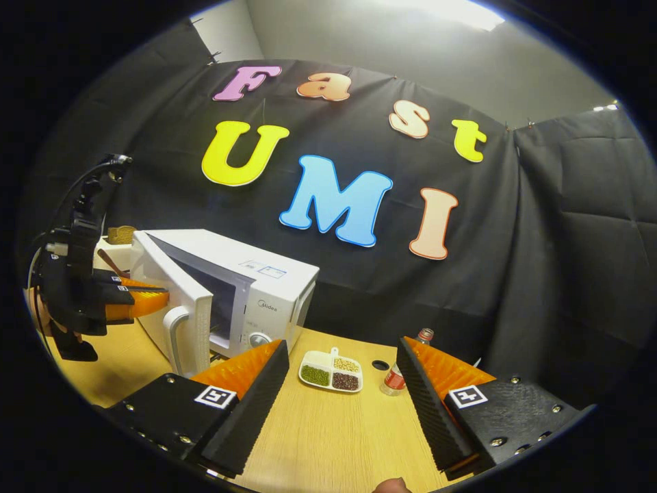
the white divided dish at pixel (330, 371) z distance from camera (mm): 427
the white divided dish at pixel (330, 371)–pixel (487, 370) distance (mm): 576
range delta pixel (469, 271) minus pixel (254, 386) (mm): 613
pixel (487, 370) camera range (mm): 490
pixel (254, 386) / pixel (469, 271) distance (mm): 838
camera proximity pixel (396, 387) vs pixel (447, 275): pixel (396, 387)
